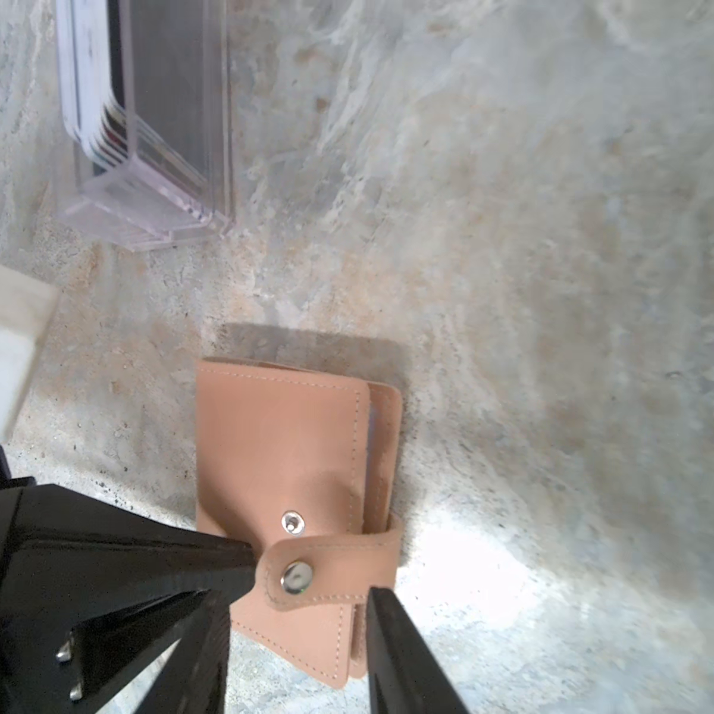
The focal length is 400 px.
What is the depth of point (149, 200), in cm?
12.1
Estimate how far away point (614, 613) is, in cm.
11.1
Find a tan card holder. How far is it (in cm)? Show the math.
Position in the image: (296, 437)
Edges: (298, 370), (300, 669)
Apparent size = sqrt((300 - 298)^2 + (669 - 370)^2) = 299 px
True size ≈ 9.9 cm
Depth = focal length * true size / apparent size = 400 * 9.9 / 299 = 13.2 cm
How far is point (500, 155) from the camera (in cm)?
11.4
